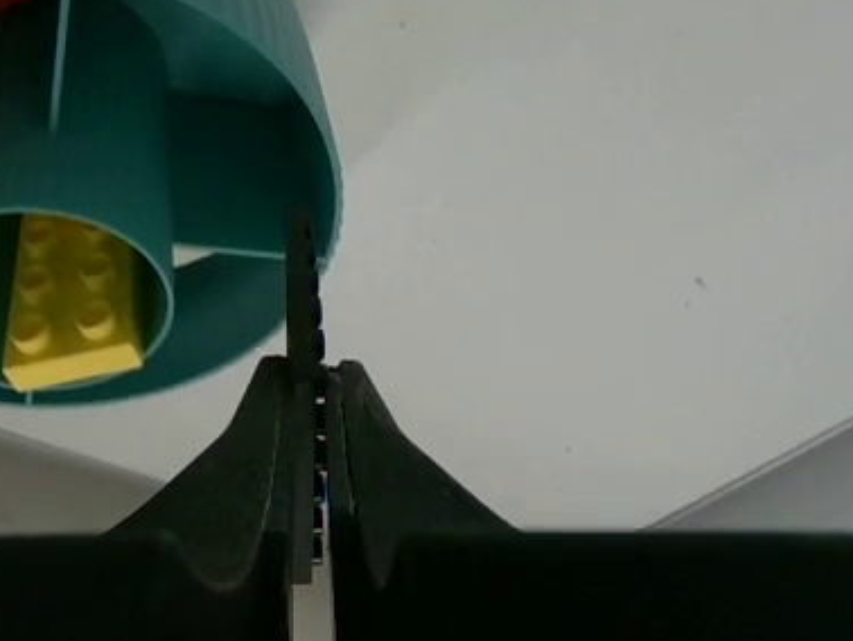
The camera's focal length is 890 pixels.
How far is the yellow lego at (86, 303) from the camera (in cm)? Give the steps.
Physical size ≈ 3.1 cm
Edge pixels: (12, 303), (136, 303)
Size in the image = 136 − 12 = 124 px
Distance from the camera = focal length × physical size / size in the image = 890 × 3.1 / 124 = 22.2 cm
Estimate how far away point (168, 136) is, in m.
0.261
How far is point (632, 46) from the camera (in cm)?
32.0
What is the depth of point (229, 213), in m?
0.244
